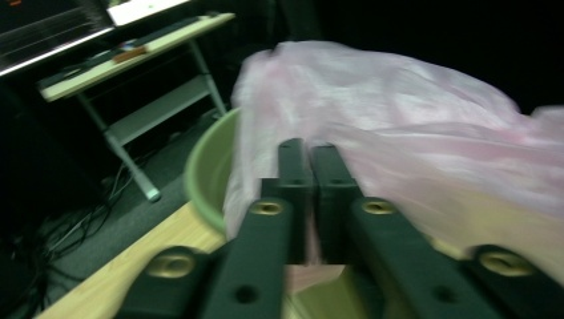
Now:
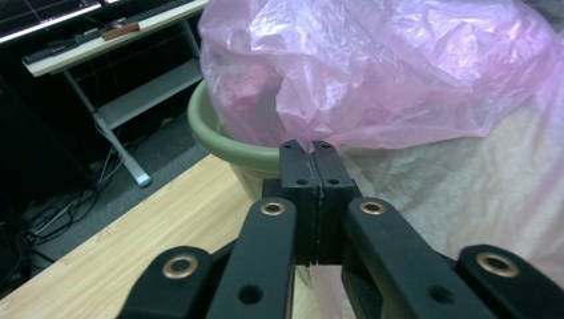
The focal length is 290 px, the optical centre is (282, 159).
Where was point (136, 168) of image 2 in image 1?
[146, 183]
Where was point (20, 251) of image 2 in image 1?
[37, 267]
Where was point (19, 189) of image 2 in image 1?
[35, 206]
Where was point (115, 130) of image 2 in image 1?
[125, 146]
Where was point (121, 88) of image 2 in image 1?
[131, 105]
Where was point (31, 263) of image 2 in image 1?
[47, 279]
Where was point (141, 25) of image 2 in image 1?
[150, 47]
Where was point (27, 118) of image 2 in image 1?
[43, 140]
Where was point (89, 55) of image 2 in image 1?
[101, 78]
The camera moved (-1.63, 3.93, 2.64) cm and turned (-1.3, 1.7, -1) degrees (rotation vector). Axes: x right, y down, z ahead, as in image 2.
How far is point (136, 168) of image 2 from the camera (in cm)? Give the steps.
Same point in image 1: (146, 183)
Lens distortion: small
Corrected for the turn = (146, 183) rotated by (1.3, -1.7, 1) degrees = (135, 174)
Disparity in y = 174 - 168 = 6 px, too small to triangulate
Estimated depth ≈ 171.8 cm
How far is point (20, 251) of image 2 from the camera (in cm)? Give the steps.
Same point in image 1: (37, 267)
Lens distortion: small
Corrected for the turn = (37, 267) rotated by (1.3, -1.7, 1) degrees = (22, 258)
Disparity in y = 258 - 251 = 7 px, too small to triangulate
Estimated depth ≈ 128.9 cm
